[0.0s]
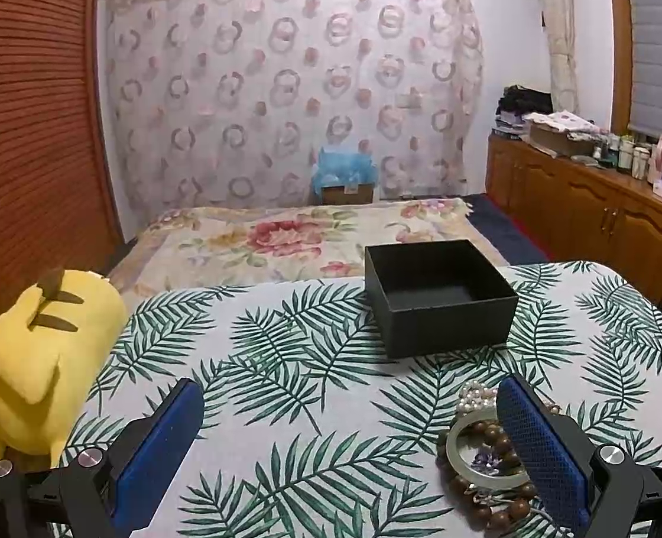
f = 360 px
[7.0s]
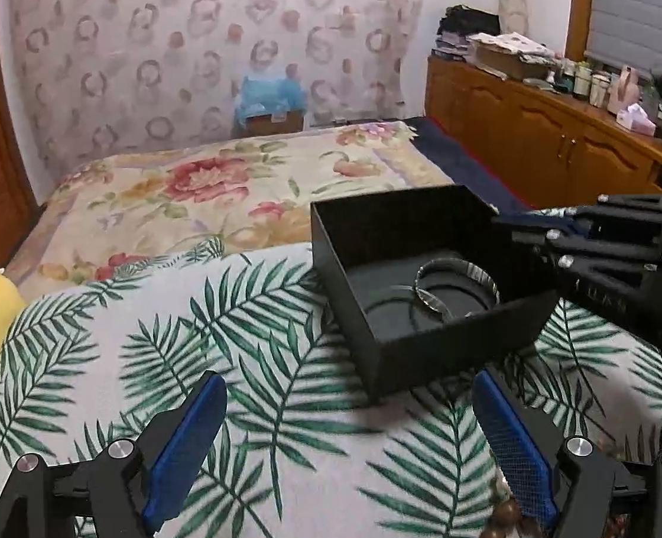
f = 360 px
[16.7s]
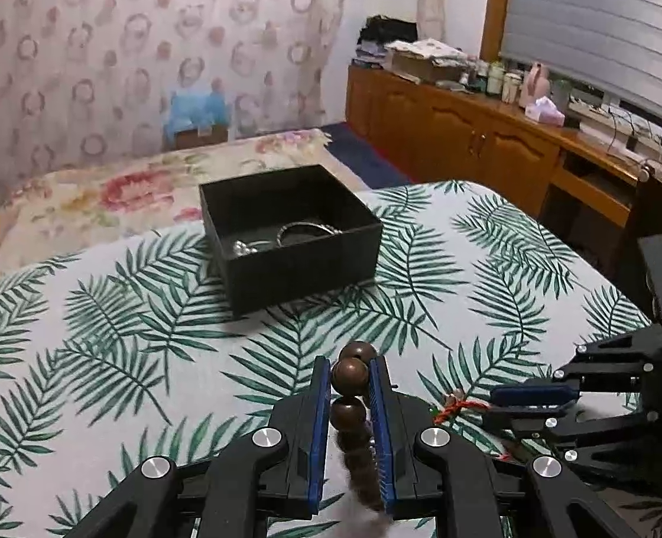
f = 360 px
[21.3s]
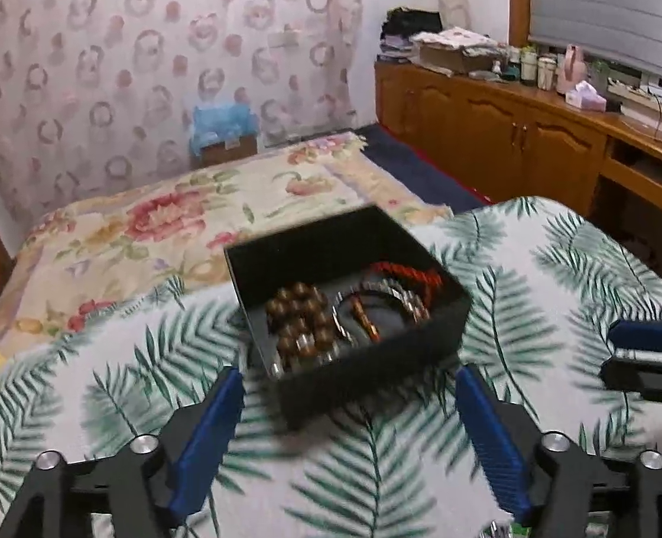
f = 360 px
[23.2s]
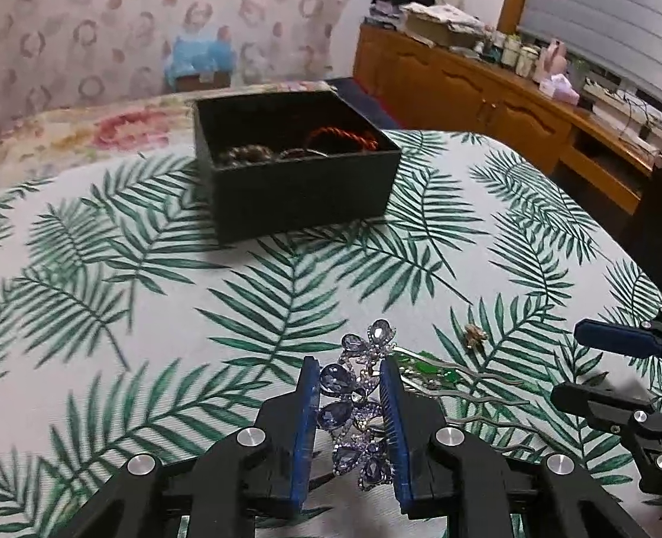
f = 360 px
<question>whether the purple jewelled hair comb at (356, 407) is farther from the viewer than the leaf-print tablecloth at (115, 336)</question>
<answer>No</answer>
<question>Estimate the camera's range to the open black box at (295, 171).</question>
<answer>About 0.21 meters</answer>
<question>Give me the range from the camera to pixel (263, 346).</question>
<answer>About 0.18 meters</answer>
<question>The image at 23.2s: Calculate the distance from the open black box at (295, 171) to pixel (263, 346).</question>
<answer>About 0.10 meters</answer>
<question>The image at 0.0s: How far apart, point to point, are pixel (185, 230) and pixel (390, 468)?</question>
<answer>About 1.26 meters</answer>
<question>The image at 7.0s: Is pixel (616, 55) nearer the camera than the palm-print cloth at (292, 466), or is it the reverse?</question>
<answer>The palm-print cloth at (292, 466)</answer>
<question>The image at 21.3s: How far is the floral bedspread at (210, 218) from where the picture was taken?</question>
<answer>About 1.01 meters</answer>
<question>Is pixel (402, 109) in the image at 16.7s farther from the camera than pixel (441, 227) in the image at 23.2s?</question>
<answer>Yes</answer>
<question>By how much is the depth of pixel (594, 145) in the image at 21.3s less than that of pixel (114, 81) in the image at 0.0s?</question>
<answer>0.75 meters</answer>
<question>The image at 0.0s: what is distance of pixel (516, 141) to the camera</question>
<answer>About 1.92 meters</answer>
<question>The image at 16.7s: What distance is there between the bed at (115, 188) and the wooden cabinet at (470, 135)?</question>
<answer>About 1.46 meters</answer>
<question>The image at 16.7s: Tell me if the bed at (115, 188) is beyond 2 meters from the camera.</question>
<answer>No</answer>
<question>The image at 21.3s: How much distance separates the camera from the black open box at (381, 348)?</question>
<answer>About 0.19 meters</answer>
